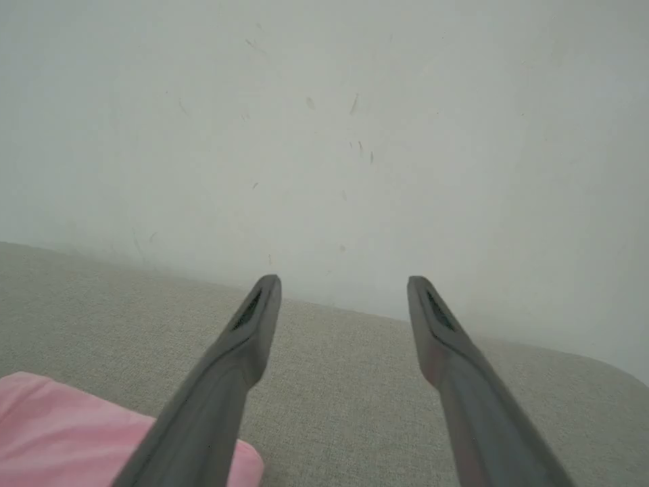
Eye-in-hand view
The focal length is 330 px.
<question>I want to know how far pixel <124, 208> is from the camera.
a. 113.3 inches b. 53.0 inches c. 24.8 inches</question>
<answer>c.</answer>
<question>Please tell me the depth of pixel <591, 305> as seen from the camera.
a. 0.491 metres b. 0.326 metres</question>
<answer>a.</answer>
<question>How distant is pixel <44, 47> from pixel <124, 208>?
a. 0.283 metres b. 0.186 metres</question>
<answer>a.</answer>
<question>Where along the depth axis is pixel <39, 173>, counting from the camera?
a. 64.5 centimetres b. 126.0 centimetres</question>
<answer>a.</answer>
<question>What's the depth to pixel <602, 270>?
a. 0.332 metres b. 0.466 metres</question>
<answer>b.</answer>
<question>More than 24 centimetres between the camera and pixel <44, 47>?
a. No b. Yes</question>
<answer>b.</answer>
